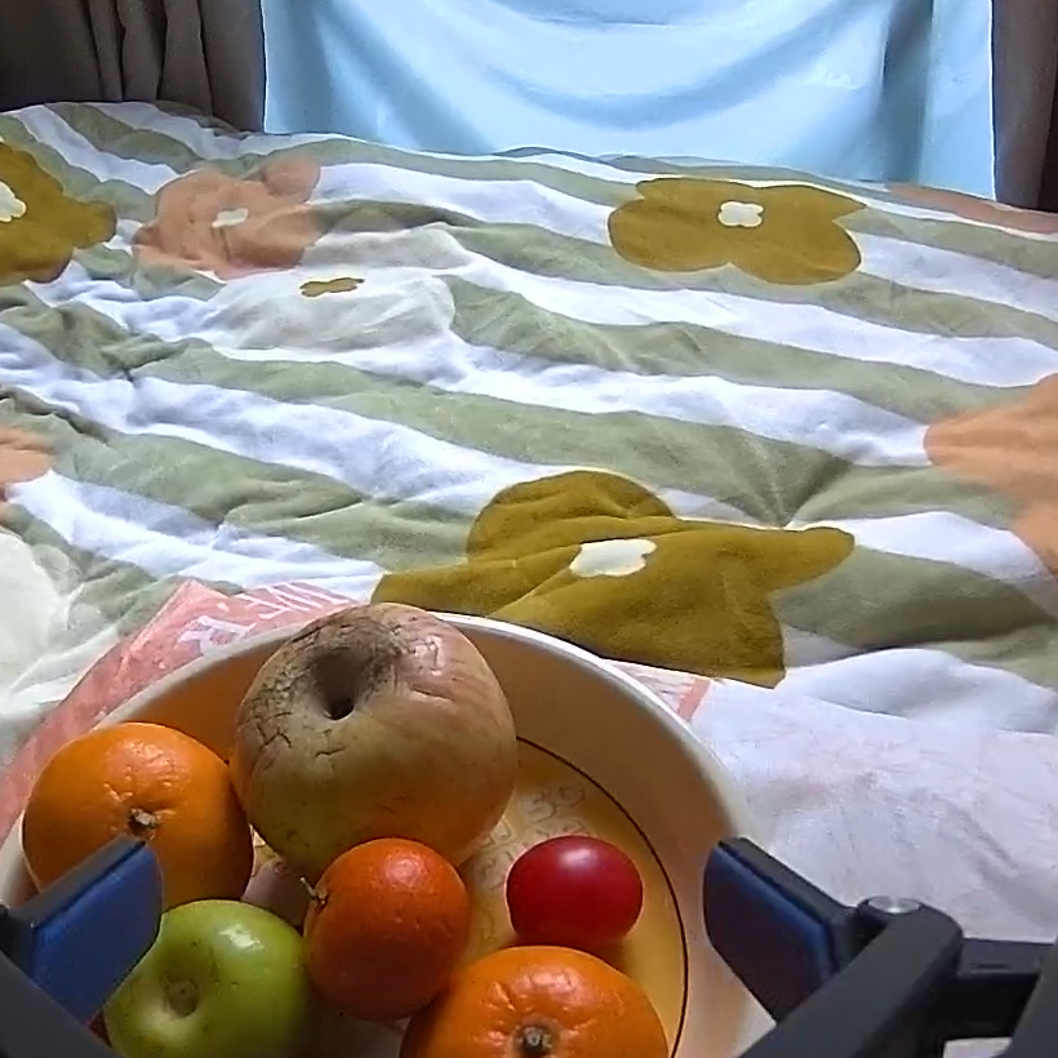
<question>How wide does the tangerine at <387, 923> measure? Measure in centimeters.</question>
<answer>3.3 cm</answer>
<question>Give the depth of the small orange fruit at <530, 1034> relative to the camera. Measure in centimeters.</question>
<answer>17.8 cm</answer>
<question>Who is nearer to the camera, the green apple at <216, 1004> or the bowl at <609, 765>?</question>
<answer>the green apple</answer>
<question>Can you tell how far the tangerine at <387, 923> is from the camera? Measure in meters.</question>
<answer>0.189 m</answer>
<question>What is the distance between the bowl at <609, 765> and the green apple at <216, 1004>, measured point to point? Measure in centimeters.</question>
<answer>12.6 cm</answer>
